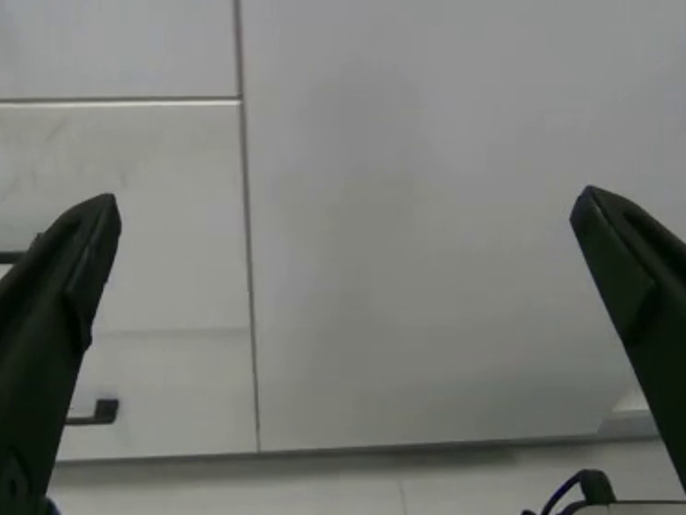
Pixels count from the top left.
In this image, the depth of pixel x=69, y=96 is roughly 0.364 meters.
Judging by eye, pixel x=224, y=311 is 0.505 meters from the camera.
Pixel x=288, y=383 is at a depth of 0.584 meters.
Relative to the camera, pixel x=266, y=314 sits at a depth of 0.515 meters.
Relative to the camera, pixel x=253, y=294 sits at a depth of 0.496 meters.
Of the two, pixel x=410, y=395 and pixel x=190, y=216, the farther is pixel x=410, y=395.
